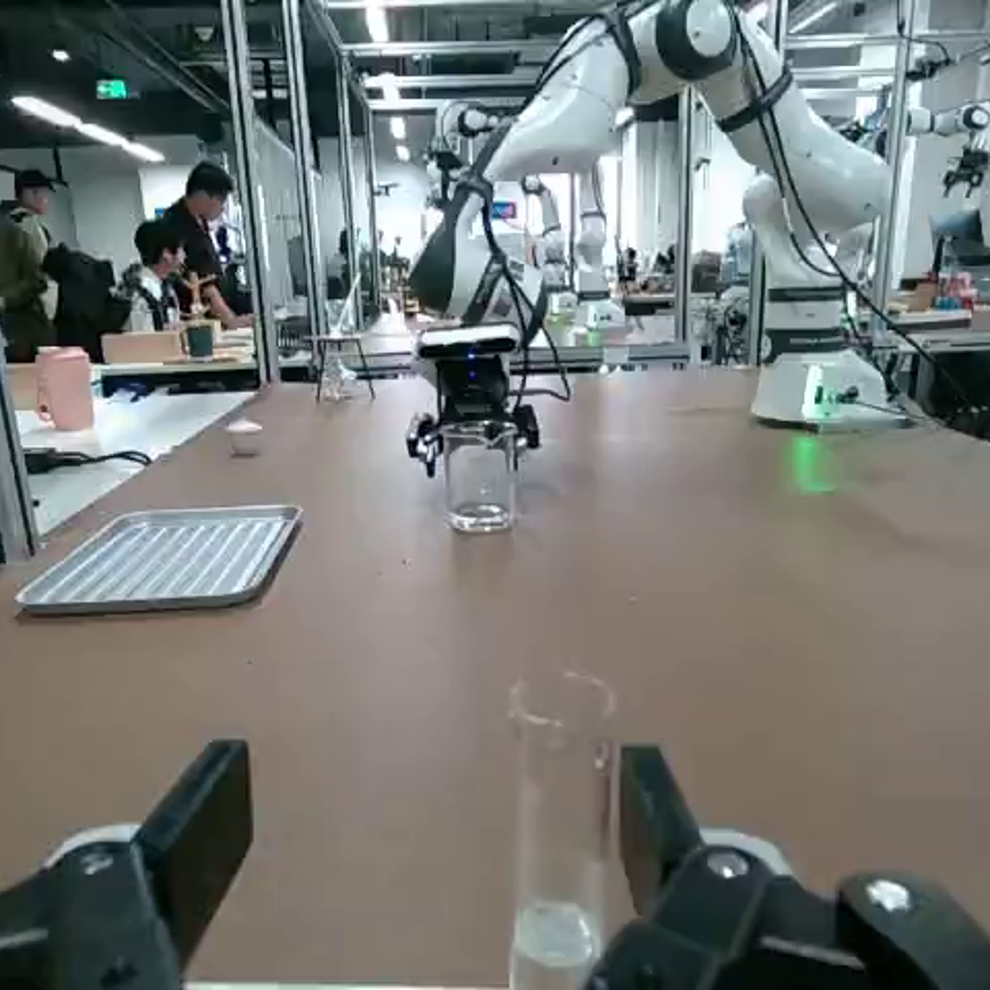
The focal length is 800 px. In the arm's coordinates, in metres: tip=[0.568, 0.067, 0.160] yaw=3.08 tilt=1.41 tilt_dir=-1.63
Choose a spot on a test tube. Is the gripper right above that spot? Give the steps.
Test tube: pixel (559, 826)
Where the gripper would land: below the image
Gap right in the image: about 0.028 m
Gap up in the image: about 0.074 m
Image right, in the arm's axes = (cos(yaw), sin(yaw)) = (cos(3.08), sin(3.08)) = (-0.998, 0.062)
Image up, in the arm's axes = (-sin(yaw), cos(yaw)) = (-0.062, -0.998)
Move = gap right * image right + gap up * image up = 0.028 * (-0.998, 0.062) + 0.074 * (-0.062, -0.998) = (-0.033, -0.072) m
New position = tip + move = (0.568, 0.067) + (-0.033, -0.072) = (0.535, -0.005) m
Distance to move = sqrt((-0.033)^2 + (-0.072)^2) = 0.079 m
Lined up (within 0.02 m)? 0.079 >= 0.02, so no
